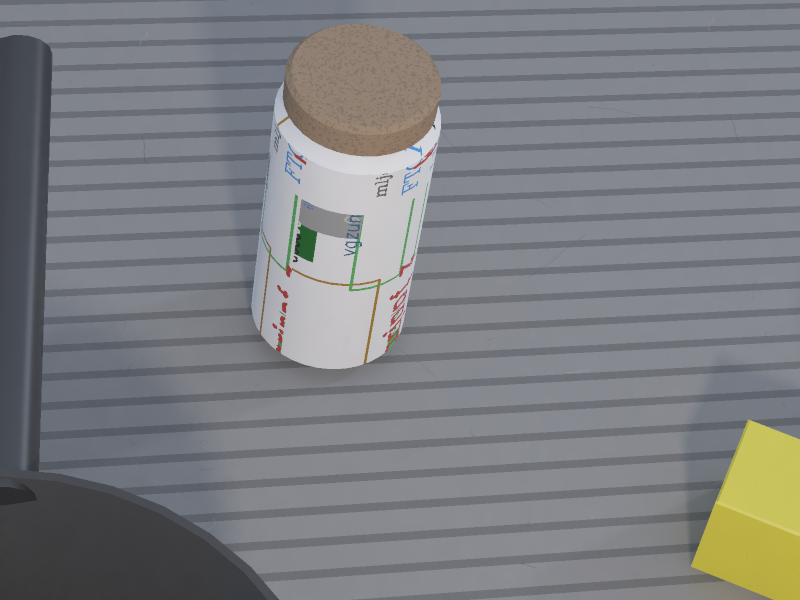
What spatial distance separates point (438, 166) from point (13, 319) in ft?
0.94

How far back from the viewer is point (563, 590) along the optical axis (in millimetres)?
884

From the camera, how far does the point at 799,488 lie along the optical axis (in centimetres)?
87.4

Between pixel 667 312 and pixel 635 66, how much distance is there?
143mm

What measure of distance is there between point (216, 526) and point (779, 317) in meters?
0.26

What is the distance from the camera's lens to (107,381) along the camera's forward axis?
3.020 ft

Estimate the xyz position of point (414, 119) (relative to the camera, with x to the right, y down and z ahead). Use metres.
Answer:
(0.005, -0.063, 0.841)

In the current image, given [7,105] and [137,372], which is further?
[137,372]

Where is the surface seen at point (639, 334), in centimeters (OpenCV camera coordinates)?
(9.7, 1.4, 96.9)

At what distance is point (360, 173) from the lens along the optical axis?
847 millimetres

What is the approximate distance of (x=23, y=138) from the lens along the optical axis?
809 mm

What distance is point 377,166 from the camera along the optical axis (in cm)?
84.7

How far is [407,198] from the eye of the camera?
86.7 centimetres

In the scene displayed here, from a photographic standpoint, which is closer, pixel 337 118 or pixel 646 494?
pixel 337 118

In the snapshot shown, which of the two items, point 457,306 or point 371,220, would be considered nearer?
point 371,220

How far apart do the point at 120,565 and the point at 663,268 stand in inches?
12.36

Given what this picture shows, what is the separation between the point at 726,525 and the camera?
872mm
